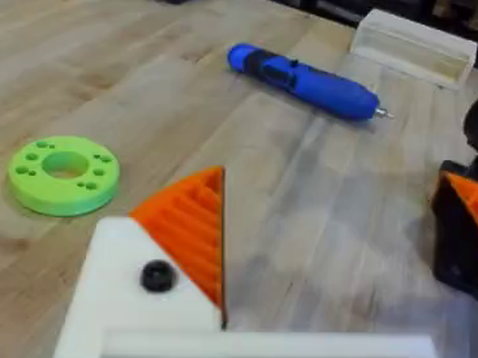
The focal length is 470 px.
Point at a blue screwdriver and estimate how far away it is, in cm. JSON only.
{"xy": [306, 81], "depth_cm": 60.4}
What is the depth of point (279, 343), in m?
0.09
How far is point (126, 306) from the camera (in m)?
0.11
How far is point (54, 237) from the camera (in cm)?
36.8
